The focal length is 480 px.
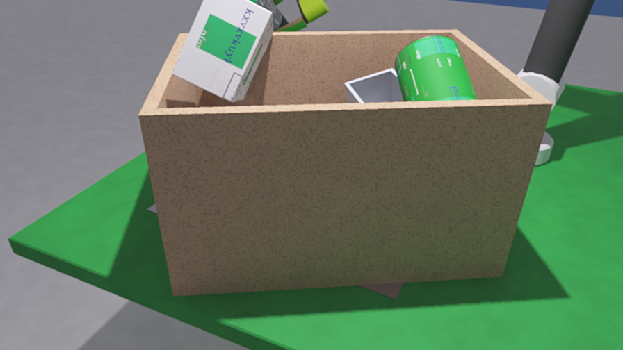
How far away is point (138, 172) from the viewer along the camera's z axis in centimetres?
76.4

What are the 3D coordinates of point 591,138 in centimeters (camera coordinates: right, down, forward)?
(51.1, -6.7, 88.2)

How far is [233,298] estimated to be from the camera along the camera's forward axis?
0.538 metres

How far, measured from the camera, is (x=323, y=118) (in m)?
0.441

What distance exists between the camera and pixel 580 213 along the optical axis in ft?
2.240

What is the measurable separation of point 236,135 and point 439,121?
189 millimetres

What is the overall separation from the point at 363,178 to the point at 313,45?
255 mm

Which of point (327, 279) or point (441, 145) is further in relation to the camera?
point (327, 279)

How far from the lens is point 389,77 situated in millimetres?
645

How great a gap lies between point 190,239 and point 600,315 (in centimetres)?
44.6

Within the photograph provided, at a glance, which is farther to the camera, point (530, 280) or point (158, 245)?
point (158, 245)

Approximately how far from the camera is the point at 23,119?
2.363 metres

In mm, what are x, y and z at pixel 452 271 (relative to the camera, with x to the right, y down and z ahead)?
(163, 112, 558)

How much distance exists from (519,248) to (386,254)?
0.653 ft

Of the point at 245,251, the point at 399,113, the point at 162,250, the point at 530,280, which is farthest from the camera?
the point at 162,250

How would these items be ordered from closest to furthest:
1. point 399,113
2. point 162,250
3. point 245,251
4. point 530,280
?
point 399,113
point 245,251
point 530,280
point 162,250

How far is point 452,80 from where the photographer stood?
49.4cm

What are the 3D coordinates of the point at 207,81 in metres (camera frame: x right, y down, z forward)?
(-0.101, -0.091, 0.468)

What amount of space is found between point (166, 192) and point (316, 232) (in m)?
0.158

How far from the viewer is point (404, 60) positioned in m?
0.531

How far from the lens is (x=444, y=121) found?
17.86 inches

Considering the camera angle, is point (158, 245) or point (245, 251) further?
point (158, 245)

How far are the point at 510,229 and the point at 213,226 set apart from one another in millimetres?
322
